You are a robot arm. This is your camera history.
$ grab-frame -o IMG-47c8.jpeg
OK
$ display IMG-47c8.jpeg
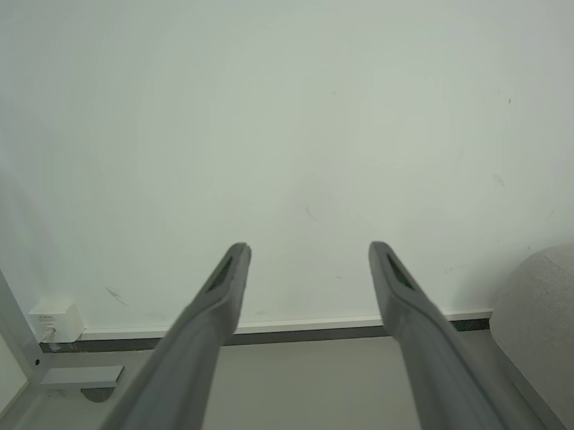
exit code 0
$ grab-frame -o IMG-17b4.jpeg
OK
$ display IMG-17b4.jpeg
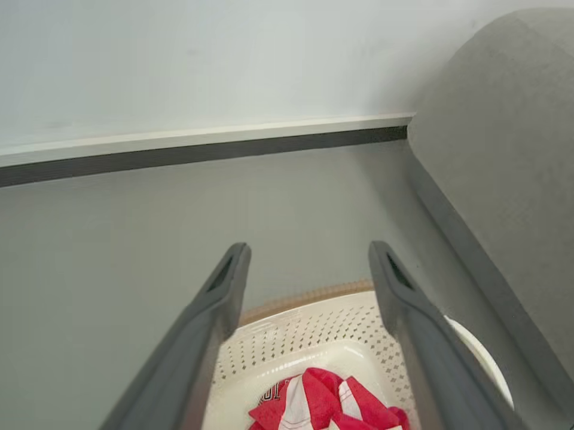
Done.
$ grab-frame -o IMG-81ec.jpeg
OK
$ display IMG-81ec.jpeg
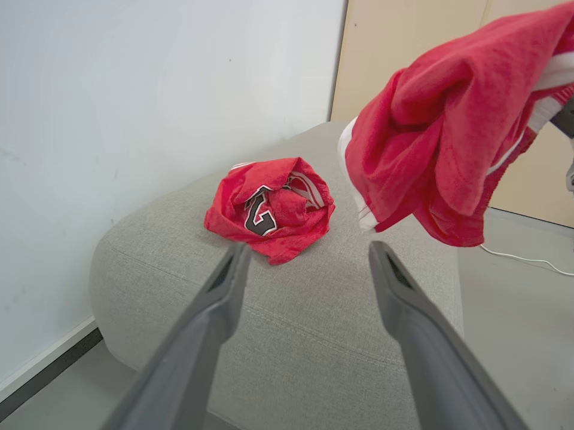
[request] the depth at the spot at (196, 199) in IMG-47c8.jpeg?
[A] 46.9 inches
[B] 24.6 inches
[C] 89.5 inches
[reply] B
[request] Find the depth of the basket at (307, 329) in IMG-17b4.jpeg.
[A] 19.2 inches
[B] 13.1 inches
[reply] B
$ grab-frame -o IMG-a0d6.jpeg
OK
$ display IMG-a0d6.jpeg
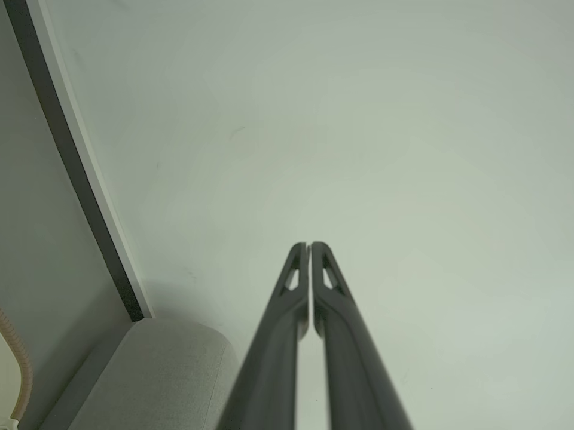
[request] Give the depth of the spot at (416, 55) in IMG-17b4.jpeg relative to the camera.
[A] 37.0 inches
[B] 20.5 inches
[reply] B
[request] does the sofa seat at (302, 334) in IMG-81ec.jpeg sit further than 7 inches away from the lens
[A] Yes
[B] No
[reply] A
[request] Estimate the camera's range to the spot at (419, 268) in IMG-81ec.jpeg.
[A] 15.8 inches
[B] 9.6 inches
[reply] A
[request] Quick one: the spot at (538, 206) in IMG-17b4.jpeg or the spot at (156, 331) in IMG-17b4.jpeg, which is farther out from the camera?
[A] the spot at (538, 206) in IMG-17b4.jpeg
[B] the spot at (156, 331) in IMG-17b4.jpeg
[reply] B
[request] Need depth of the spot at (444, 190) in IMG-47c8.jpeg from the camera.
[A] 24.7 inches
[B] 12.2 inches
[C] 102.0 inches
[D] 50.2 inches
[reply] A
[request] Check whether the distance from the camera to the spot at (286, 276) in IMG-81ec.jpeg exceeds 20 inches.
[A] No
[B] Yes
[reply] A
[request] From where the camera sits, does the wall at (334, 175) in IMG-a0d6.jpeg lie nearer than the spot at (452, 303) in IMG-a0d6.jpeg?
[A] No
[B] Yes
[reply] B
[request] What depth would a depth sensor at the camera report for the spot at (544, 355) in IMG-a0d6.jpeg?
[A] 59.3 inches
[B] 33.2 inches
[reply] B
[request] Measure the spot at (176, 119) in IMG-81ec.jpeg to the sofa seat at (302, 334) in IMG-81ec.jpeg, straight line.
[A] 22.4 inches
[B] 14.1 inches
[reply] A
